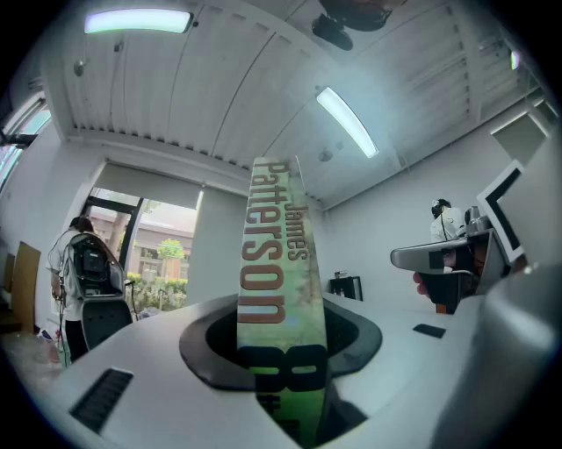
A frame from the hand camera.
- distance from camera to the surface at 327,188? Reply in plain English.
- It's roughly 281 centimetres from the lens.
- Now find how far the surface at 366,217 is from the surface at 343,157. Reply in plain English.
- Estimated: 135 centimetres.
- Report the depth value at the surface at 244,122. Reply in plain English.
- It's about 143 centimetres away.
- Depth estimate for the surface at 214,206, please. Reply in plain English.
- 196 centimetres or so.
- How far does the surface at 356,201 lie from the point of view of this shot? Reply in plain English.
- 276 centimetres, roughly.
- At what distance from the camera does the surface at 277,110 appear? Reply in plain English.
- 132 centimetres, roughly.
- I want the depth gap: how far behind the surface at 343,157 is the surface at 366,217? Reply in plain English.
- Around 50 centimetres deeper.
